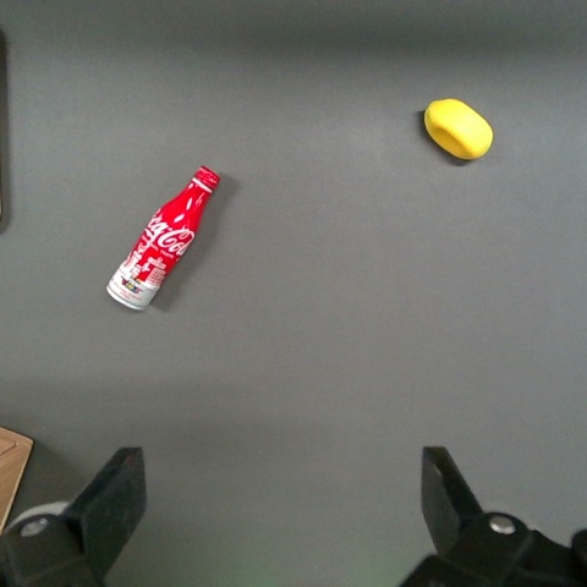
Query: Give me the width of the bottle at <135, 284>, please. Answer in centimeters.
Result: 5.0
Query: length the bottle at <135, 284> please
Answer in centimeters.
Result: 19.0
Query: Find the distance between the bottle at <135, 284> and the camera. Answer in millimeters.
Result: 559
